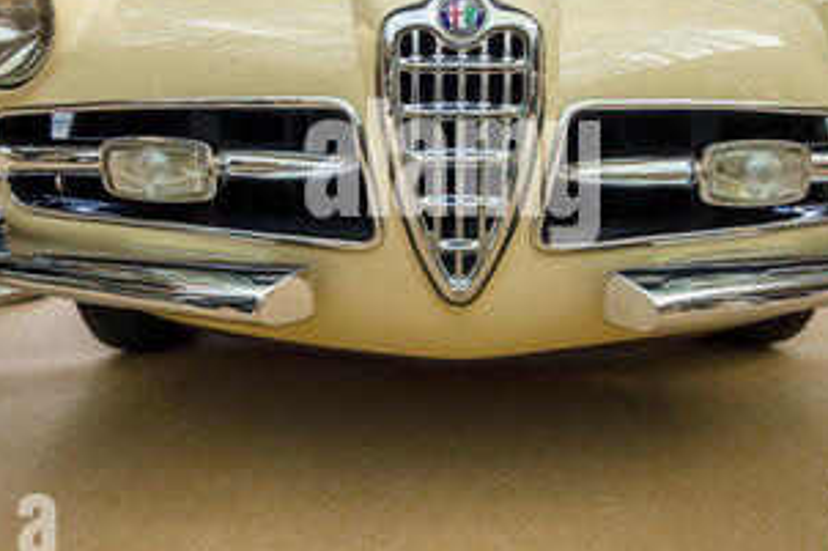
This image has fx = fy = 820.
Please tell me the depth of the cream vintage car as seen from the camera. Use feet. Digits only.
4.1
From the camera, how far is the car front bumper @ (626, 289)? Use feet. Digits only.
4.0
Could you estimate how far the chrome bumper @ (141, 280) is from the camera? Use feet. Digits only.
4.1
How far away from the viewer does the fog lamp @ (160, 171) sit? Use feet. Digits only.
4.2
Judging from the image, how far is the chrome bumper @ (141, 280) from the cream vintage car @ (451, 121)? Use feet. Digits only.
1.7
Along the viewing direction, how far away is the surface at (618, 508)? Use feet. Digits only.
4.3
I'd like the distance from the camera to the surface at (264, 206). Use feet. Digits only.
4.5
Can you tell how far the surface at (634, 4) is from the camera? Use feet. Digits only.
4.3
